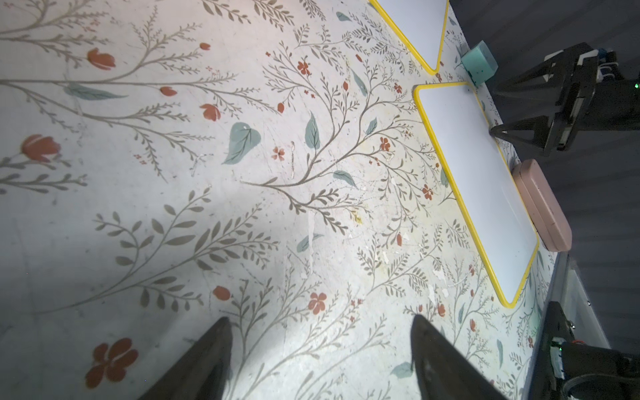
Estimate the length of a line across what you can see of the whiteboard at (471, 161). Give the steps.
Physical size ≈ 30.7 cm
Edges: (438, 84), (524, 282)
Apparent size = √((524 − 438)² + (282 − 84)²) = 216 px
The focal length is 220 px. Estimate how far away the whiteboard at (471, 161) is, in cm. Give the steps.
Distance from the camera = focal length × physical size / apparent size = 220 × 30.7 / 216 = 31.3 cm
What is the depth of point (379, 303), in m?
0.18
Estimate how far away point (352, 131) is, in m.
0.21
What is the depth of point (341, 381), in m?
0.15
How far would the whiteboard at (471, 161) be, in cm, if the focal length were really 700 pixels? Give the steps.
Distance from the camera = focal length × physical size / apparent size = 700 × 30.7 / 216 = 99.5 cm
